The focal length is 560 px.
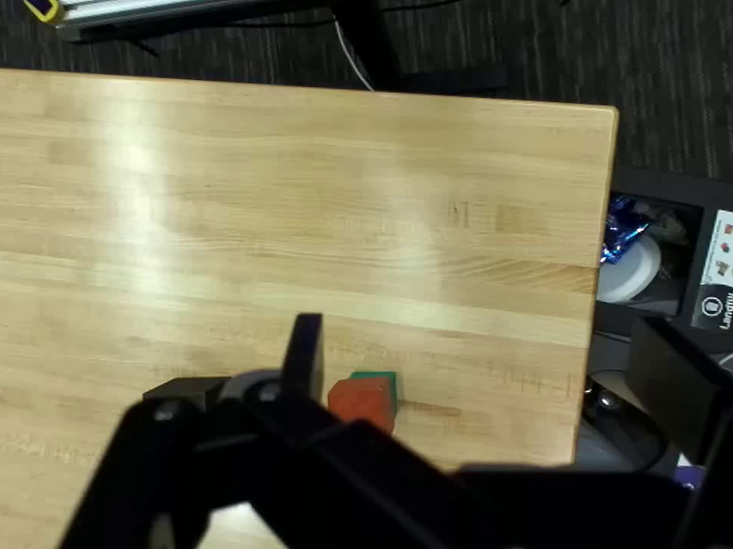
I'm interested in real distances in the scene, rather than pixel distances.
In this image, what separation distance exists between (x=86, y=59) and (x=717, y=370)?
1954 mm

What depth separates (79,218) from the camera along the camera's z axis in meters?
0.637

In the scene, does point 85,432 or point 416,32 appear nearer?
point 85,432

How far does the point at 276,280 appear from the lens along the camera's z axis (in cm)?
60.0

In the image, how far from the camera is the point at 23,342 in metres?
0.657

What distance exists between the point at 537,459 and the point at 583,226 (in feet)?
0.780

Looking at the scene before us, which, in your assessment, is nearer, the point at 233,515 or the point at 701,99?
the point at 233,515

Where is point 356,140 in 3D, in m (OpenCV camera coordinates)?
(-0.010, -0.138, 0.578)

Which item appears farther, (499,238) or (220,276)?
(220,276)

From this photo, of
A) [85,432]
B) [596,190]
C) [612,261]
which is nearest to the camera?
[596,190]

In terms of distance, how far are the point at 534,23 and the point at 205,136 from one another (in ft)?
3.794

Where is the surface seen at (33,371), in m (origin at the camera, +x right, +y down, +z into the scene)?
(-0.386, 0.113, 0.656)

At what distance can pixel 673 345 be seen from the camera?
13.8 cm

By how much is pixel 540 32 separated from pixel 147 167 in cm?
119.4

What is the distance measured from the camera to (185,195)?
0.614 meters

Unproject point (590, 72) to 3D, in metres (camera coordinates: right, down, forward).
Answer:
(0.576, -0.522, 1.432)

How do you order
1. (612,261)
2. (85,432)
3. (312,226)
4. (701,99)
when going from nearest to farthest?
1. (312,226)
2. (85,432)
3. (612,261)
4. (701,99)

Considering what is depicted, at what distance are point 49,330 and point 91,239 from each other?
0.118 m

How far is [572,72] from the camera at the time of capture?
1.440 metres

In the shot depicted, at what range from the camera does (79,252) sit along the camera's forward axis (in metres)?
0.638

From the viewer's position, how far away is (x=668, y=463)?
3.258 ft

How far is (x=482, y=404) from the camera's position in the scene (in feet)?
1.863

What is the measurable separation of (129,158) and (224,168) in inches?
4.40
